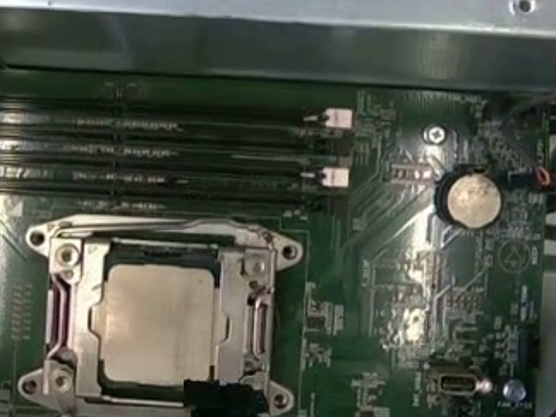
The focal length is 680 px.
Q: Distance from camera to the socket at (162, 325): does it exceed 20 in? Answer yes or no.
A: No
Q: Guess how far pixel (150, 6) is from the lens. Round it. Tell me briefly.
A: The z-distance from the camera to pixel (150, 6) is 4 in.
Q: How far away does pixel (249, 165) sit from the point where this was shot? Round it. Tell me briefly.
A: Pixel (249, 165) has a depth from the camera of 10 in.
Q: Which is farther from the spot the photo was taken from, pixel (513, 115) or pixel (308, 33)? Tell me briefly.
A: Looking at pixel (513, 115) and pixel (308, 33), the one further back is pixel (513, 115).
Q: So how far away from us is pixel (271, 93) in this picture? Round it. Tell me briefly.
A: From the lens, pixel (271, 93) is about 10 in away.
